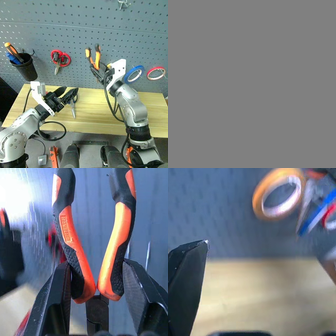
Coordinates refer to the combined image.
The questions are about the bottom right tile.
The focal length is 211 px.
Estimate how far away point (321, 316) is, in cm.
45.7
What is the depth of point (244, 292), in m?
0.386
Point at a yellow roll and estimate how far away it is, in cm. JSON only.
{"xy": [255, 204], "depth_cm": 36.2}
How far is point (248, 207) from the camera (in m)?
0.374
